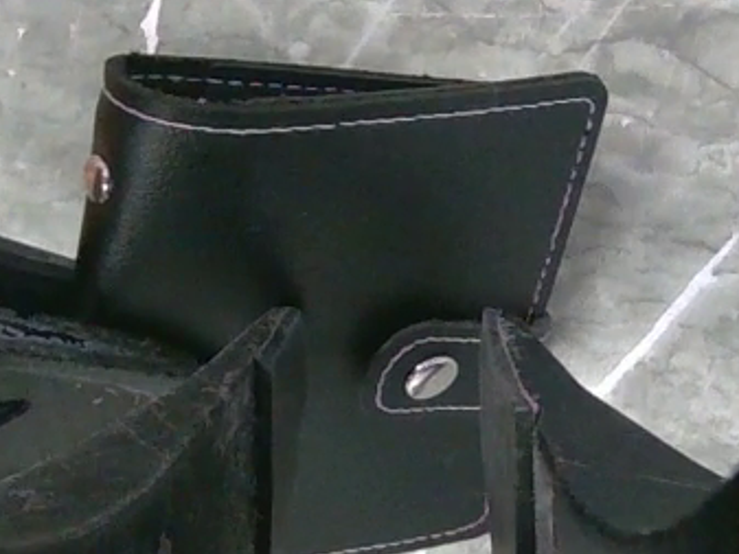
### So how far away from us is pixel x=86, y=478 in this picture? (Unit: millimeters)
88 mm

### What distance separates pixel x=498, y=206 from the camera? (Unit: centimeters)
15.2 cm

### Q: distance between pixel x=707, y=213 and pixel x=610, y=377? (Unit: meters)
0.038 m

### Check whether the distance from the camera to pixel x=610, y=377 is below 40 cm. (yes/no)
yes

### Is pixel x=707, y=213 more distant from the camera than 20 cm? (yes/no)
no

